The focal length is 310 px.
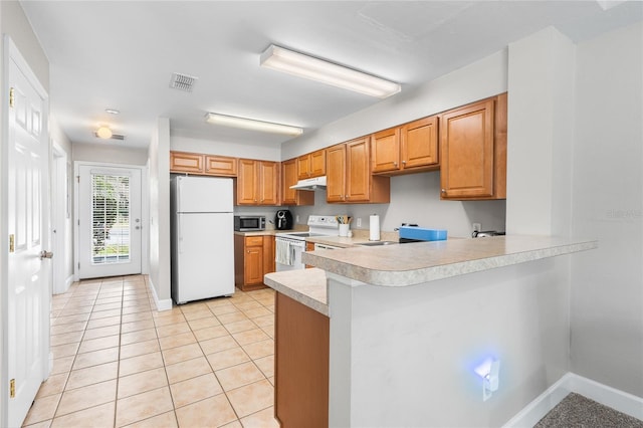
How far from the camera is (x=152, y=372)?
2383mm

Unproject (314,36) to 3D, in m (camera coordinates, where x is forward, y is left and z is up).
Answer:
(2.06, 0.04, 1.17)

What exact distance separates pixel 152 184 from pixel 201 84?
2.39m

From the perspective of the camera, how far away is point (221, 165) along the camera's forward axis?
486 cm

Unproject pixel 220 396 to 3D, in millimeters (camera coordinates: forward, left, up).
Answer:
(2070, 668, -1207)

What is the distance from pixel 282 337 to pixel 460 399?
854 millimetres

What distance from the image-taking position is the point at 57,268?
4477 millimetres

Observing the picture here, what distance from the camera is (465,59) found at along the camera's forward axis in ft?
7.89

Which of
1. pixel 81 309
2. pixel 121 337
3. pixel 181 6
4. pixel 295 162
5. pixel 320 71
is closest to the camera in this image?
pixel 181 6

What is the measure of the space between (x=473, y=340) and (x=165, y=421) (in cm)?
178

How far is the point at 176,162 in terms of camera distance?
4500 millimetres

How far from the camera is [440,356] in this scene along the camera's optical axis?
1.31 metres

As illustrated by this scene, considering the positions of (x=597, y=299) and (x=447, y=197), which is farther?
(x=447, y=197)

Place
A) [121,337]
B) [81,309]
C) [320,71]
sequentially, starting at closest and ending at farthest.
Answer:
[320,71]
[121,337]
[81,309]

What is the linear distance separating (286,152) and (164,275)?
266 cm

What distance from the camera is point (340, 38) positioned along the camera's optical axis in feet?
6.85

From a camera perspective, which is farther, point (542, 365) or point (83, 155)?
point (83, 155)

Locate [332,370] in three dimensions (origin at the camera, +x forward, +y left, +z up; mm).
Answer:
(1093, -37, -546)

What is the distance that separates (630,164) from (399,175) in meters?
1.90

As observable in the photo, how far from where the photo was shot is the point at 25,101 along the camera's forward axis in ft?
6.04

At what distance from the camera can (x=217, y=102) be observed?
3.39 m

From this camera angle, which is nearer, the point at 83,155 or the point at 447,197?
the point at 447,197

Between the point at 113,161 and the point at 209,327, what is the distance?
4.00 m
